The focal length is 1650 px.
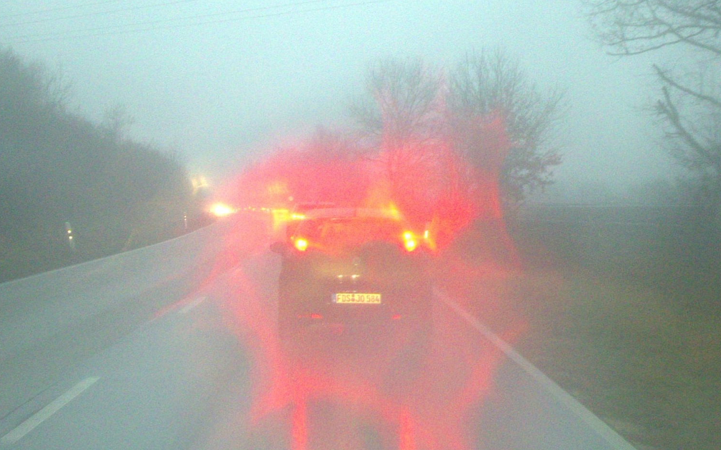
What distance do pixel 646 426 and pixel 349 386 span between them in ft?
17.4

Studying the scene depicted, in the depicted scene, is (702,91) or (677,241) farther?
(702,91)

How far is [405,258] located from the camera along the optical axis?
16692mm

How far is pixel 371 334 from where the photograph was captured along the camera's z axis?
1661cm

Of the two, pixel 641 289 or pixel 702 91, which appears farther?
pixel 702 91

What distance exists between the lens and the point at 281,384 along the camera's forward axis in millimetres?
16588

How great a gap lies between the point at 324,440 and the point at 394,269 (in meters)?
1.85

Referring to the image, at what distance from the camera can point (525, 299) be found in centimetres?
2560

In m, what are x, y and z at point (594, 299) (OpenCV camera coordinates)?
(3.28, 1.04, 23.09)

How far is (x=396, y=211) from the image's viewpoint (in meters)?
16.7

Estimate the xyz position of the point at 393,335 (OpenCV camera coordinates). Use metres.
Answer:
(0.33, 1.10, 16.62)

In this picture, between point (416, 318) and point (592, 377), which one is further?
point (416, 318)

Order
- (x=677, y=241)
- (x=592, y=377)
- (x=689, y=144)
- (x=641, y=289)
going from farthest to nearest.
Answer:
(x=689, y=144)
(x=677, y=241)
(x=641, y=289)
(x=592, y=377)

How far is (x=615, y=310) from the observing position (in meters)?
22.7

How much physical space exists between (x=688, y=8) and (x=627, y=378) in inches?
817

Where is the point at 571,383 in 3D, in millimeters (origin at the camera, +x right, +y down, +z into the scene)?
(1820, 1356, 14216)

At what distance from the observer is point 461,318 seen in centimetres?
1664

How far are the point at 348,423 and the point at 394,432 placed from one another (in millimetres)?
476

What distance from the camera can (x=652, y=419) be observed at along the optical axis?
38.4ft

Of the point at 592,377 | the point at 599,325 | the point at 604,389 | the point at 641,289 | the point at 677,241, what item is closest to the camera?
the point at 604,389

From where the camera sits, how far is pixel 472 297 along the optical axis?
16.6 metres

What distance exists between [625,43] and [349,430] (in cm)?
2309

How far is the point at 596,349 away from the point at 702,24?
18.3 meters
